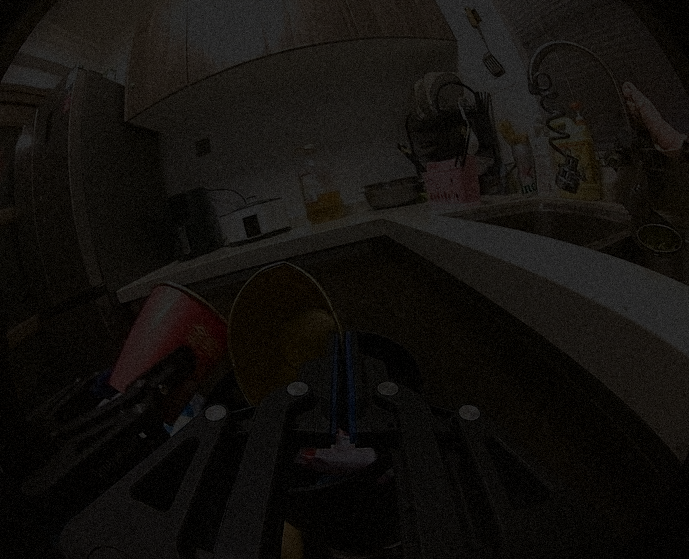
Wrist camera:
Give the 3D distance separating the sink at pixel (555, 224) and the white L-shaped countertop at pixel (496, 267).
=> 21.0 inches
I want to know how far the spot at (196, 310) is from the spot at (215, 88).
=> 46.9 inches
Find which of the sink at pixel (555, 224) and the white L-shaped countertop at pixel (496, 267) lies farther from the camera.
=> The sink
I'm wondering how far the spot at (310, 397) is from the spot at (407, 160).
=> 52.7 inches
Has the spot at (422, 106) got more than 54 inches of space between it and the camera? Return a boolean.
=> False
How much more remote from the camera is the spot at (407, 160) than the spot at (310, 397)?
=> 44.9 inches
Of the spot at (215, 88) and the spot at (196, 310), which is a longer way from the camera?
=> The spot at (215, 88)
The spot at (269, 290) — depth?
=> 5.3 inches
